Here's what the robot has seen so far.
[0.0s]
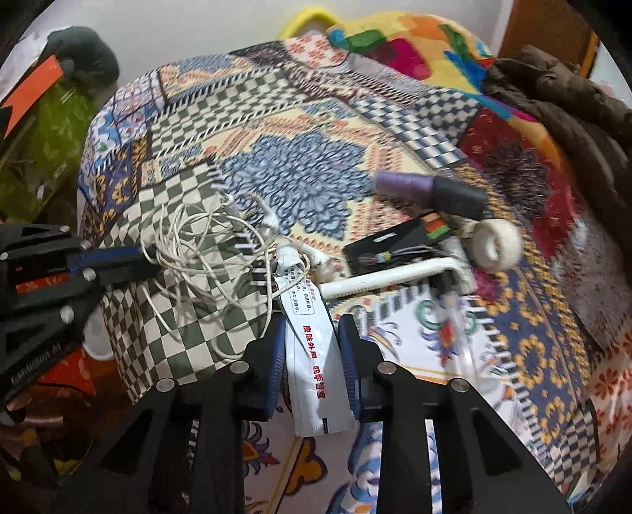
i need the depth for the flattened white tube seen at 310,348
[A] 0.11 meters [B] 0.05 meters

A

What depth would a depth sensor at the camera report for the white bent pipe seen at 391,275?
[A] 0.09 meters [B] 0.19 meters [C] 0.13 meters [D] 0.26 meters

C

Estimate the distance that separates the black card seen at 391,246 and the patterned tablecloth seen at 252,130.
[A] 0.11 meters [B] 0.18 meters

B

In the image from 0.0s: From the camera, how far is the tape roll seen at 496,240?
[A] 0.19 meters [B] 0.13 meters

B

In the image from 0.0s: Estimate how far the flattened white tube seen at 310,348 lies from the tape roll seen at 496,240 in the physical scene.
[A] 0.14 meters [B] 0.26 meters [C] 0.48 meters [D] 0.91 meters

A

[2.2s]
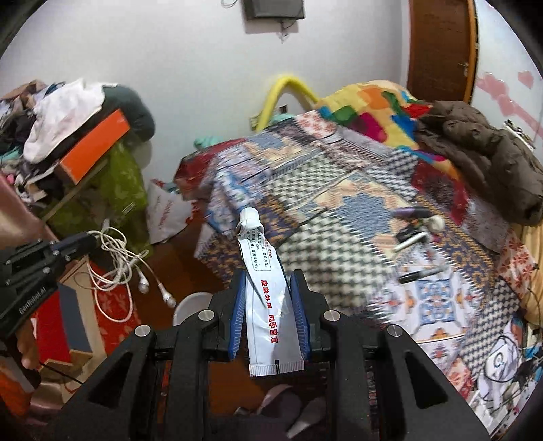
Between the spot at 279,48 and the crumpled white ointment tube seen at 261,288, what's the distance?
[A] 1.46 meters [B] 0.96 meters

A

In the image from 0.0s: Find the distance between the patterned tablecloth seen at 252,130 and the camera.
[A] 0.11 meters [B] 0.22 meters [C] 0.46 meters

B

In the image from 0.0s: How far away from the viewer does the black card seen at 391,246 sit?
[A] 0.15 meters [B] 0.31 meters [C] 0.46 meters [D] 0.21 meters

A

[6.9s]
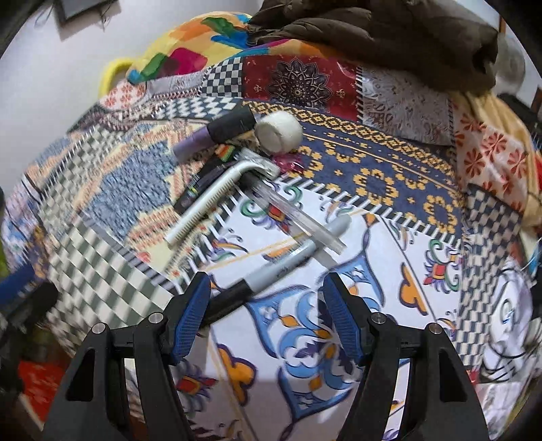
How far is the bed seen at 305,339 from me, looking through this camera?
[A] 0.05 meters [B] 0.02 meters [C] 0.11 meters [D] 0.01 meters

C

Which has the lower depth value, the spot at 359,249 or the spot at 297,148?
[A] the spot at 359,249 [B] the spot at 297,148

A

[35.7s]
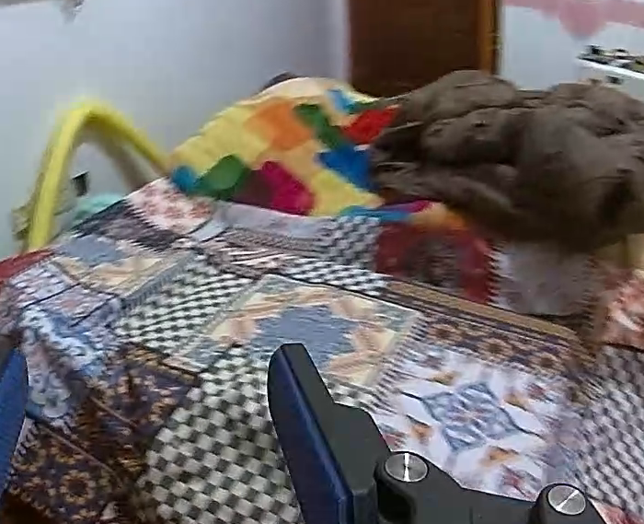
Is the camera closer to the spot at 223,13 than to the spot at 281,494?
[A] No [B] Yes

A

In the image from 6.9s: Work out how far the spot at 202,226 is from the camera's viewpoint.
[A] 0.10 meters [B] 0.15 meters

B

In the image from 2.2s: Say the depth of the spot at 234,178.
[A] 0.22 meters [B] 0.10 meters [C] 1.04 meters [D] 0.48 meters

D

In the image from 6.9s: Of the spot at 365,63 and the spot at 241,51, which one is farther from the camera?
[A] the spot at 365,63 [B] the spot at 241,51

B

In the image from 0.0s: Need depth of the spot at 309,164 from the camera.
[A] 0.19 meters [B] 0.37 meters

A

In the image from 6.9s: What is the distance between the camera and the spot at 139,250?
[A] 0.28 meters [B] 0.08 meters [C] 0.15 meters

C

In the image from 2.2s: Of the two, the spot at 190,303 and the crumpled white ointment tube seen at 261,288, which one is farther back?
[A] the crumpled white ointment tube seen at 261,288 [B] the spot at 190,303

B

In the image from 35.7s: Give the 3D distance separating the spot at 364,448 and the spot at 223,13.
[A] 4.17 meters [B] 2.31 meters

B

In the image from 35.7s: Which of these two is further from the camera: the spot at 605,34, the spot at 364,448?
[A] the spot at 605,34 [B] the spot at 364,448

A

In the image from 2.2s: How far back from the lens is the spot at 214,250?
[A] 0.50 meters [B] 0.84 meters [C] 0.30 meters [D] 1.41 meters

A

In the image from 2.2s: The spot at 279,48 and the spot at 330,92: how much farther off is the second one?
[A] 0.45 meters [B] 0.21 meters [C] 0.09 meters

A

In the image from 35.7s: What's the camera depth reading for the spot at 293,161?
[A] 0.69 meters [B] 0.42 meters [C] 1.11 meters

C

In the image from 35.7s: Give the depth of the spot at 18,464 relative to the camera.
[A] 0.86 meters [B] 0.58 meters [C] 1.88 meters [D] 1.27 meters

B

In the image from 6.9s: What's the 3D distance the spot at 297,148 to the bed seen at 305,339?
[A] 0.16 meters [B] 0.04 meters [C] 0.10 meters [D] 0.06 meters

A

